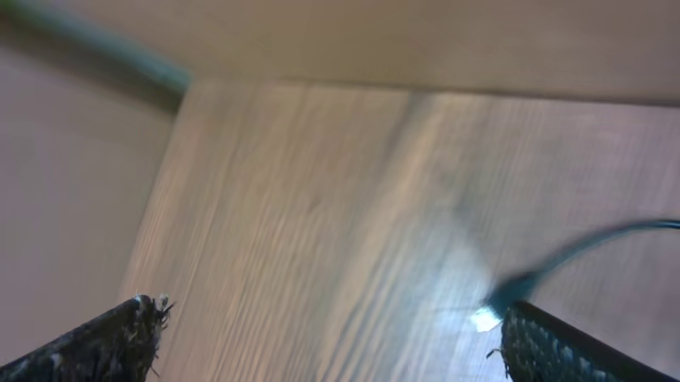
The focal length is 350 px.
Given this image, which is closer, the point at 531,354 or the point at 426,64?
the point at 531,354

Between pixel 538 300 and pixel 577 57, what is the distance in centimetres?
13.7

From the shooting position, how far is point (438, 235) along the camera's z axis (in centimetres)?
24.8

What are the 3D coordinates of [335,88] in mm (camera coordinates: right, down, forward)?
(-2, -96, 327)

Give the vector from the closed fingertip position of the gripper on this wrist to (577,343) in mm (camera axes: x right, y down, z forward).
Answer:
(48, -4, -27)

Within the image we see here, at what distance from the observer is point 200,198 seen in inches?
17.17

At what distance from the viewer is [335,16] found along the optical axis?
0.204 meters

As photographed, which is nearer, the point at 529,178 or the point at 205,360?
the point at 529,178

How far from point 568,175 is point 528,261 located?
58mm

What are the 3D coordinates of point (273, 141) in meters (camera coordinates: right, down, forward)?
(-0.069, -0.052, 0.374)

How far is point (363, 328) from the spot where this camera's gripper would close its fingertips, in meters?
0.189

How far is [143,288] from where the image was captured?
47.5 cm

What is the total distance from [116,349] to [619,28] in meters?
0.209

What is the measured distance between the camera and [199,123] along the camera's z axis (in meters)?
0.473

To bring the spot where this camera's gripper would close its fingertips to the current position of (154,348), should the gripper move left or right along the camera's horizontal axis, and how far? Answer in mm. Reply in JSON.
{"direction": "left", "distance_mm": 49}

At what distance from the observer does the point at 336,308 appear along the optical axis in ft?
0.938

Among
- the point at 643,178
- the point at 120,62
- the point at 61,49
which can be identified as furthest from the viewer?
the point at 120,62

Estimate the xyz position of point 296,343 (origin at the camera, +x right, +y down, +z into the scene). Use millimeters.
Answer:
(-35, 136, 303)

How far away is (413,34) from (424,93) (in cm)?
8.3

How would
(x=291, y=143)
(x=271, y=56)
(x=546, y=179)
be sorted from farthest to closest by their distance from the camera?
1. (x=291, y=143)
2. (x=271, y=56)
3. (x=546, y=179)

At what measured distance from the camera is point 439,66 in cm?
22.1

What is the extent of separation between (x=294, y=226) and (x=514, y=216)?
19.1 cm

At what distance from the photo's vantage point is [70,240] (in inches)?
17.92

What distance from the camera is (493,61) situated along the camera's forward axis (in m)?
0.197

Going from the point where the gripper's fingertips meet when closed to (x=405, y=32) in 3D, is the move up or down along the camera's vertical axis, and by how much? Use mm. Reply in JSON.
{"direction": "up", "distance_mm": 125}

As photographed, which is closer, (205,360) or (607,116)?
(607,116)

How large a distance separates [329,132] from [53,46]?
1.178 ft
